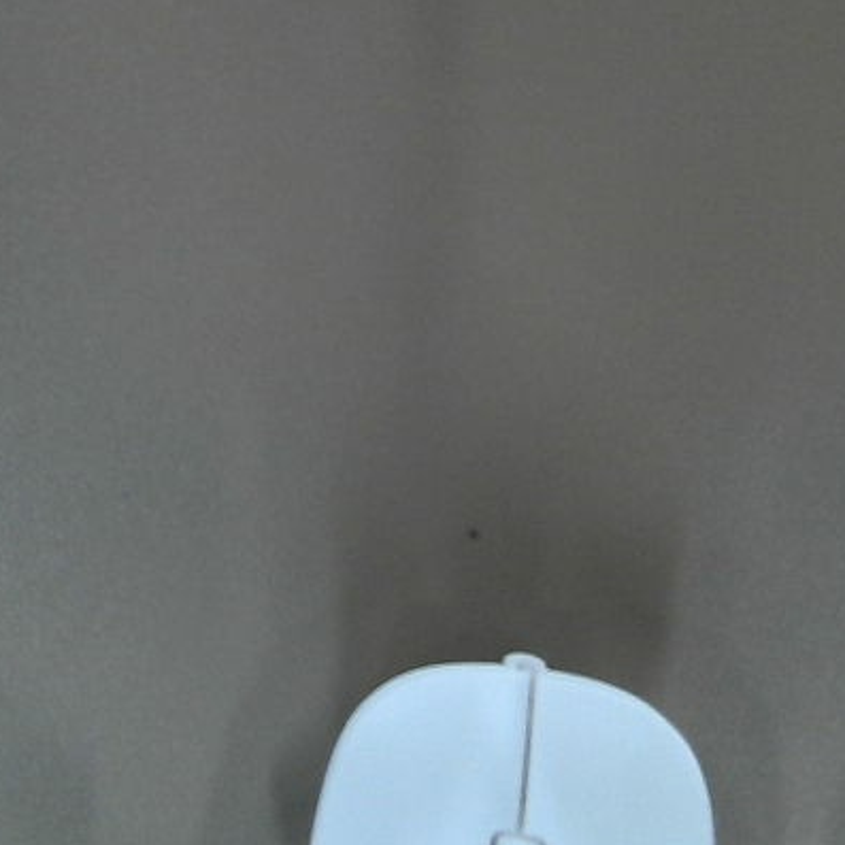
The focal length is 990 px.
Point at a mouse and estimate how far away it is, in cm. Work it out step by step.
Pixel: (514, 792)
Edge pixels: (320, 791), (707, 791)
Size in pixels = 707 - 320 = 387 px
True size ~ 5.5 cm
Depth = focal length * true size / size in pixels = 990 * 5.5 / 387 = 14.1 cm
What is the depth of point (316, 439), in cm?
15.5
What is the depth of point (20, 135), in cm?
14.8
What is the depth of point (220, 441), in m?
0.156
